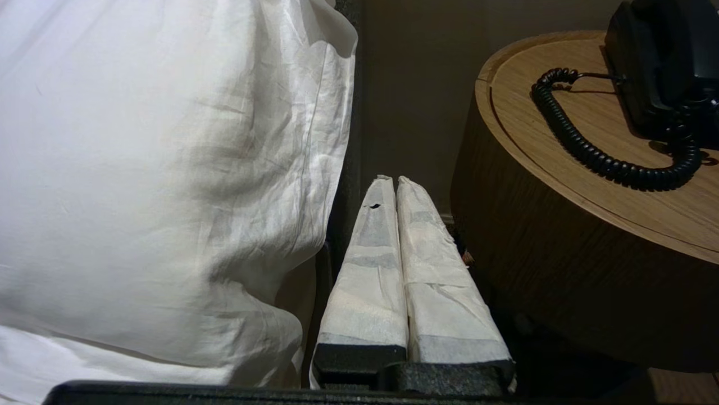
how far away is the spot at (665, 251) from the camera in this shot
Answer: 25.3 centimetres
What's the depth of the spot at (9, 173) in this frame?
Answer: 19.9 centimetres
Is distance camera to the spot at (21, 271) smaller than 10 centimetres?
Answer: no
The spot at (459, 58) and the spot at (190, 372): which is further from the camera?
Answer: the spot at (459, 58)
